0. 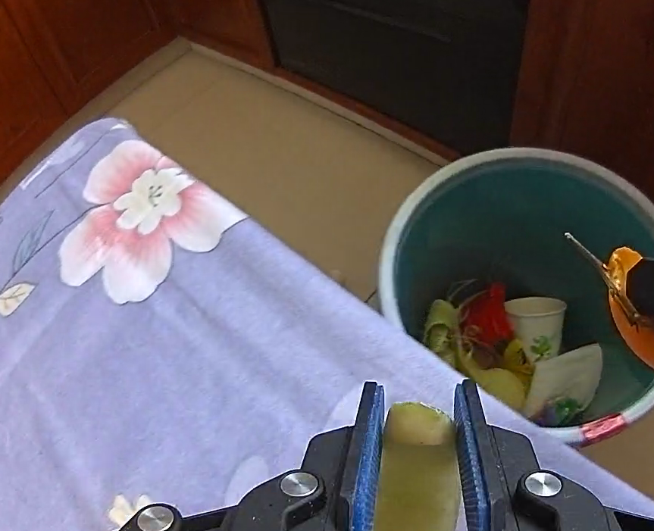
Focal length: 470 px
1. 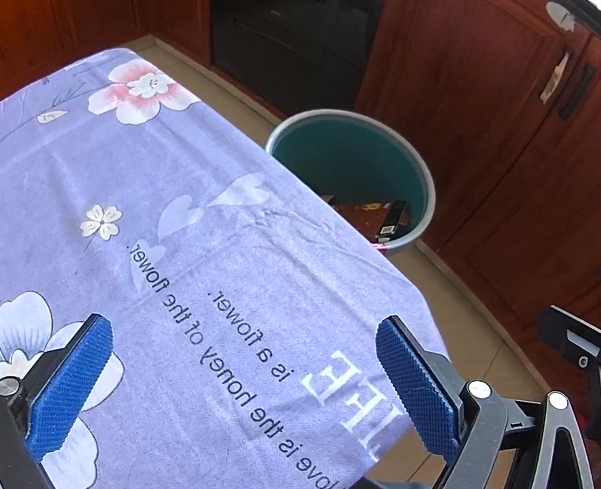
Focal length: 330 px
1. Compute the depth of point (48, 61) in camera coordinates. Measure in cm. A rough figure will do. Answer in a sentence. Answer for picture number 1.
That's 90cm.
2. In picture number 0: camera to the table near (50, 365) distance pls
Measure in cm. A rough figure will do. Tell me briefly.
Approximately 27cm.
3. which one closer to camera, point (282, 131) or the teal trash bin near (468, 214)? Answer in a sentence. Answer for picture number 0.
The teal trash bin near (468, 214) is closest.
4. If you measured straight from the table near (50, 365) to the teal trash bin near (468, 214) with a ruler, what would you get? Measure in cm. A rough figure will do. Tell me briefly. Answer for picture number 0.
Just about 35cm.
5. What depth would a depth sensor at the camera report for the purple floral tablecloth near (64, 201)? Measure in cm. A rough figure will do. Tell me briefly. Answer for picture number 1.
25cm.
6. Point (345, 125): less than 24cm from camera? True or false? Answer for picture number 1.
False.
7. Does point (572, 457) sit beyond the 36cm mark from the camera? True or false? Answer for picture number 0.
False.
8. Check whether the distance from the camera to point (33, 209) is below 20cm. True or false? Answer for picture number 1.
False.
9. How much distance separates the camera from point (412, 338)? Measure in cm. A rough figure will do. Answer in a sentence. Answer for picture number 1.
I'd estimate 10cm.
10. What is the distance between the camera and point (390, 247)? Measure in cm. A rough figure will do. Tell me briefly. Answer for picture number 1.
Around 36cm.
